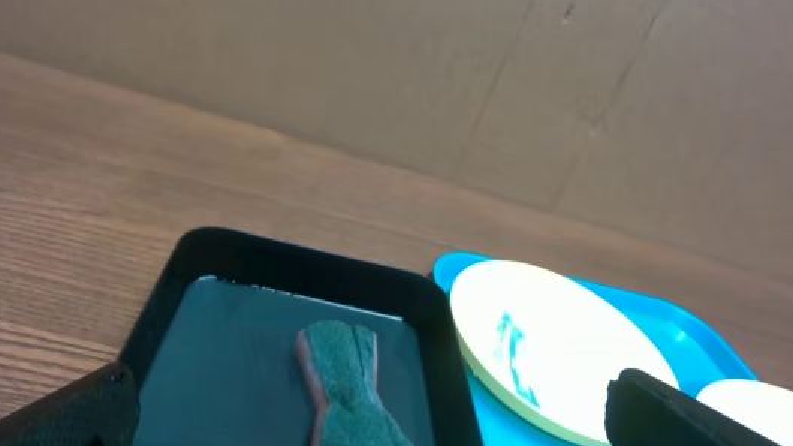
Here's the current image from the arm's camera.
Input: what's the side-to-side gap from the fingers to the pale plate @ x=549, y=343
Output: right: 14.4 centimetres
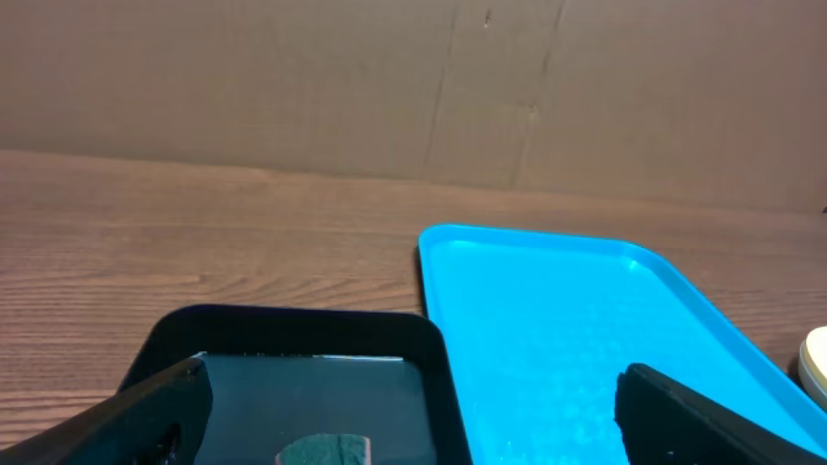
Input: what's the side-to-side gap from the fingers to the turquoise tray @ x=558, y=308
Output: right: 14.0 centimetres
